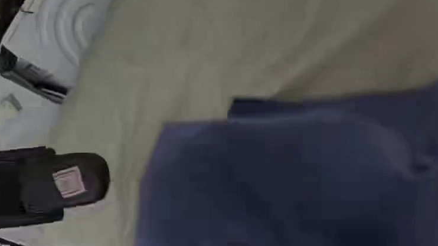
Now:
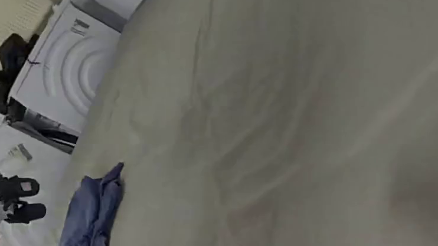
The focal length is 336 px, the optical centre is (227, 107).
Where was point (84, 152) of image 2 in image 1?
[71, 99]
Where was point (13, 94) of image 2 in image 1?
[5, 43]
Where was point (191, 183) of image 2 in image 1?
[170, 98]
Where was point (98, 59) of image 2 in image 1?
[93, 10]
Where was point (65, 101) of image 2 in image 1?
[57, 51]
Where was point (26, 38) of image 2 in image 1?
out of view
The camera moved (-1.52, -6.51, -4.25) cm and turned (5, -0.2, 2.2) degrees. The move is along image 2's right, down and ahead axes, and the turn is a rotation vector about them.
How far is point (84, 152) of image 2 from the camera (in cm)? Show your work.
Same point in image 1: (71, 99)
Lens distortion: too large to triangulate
Depth: about 96.7 cm
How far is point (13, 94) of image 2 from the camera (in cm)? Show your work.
Same point in image 1: (5, 43)
Lens distortion: too large to triangulate
Depth: about 115.4 cm
